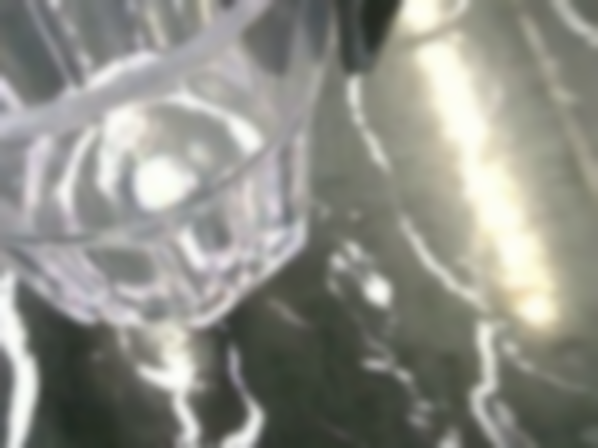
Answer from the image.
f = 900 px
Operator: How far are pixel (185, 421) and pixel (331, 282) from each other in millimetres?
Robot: Roughly 51 millimetres.
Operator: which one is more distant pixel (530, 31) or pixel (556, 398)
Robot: It would be pixel (530, 31).
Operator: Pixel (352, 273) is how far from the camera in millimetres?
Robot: About 236 millimetres from the camera.
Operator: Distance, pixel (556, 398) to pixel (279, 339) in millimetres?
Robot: They're about 70 millimetres apart.
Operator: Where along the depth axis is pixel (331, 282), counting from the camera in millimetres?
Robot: About 235 millimetres from the camera.
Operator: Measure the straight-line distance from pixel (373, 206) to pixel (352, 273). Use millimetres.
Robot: About 20 millimetres, straight-line.
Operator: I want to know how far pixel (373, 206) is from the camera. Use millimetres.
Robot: Looks like 243 millimetres.
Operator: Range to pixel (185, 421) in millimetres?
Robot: Roughly 222 millimetres.
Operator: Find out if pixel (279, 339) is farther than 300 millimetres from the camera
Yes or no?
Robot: no
